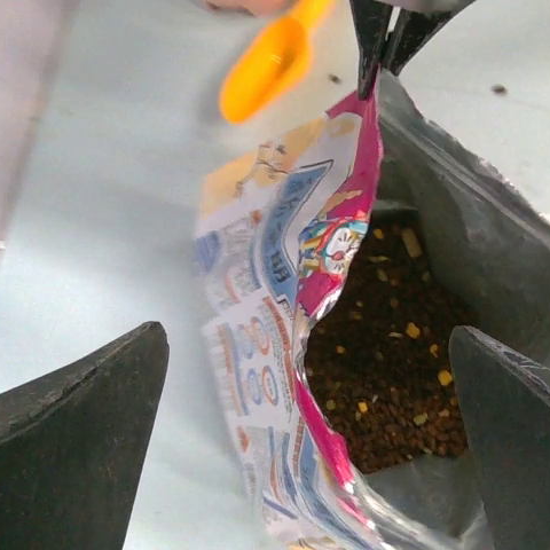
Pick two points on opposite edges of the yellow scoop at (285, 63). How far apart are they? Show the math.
True size ≈ 6.2 cm
Opposite edges: (255, 39), (302, 78)
Size in the image = √((302 - 255)² + (78 - 39)²) = 61 px
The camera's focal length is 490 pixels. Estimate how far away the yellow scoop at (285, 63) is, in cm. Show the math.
Depth = focal length × true size / size in the image = 490 × 6.2 / 61 = 49.8 cm
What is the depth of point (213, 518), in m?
0.54
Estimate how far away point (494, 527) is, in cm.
11.3
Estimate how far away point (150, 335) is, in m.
0.14
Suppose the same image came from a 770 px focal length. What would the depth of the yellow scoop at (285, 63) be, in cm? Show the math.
Depth = focal length × true size / size in the image = 770 × 6.2 / 61 = 78.3 cm
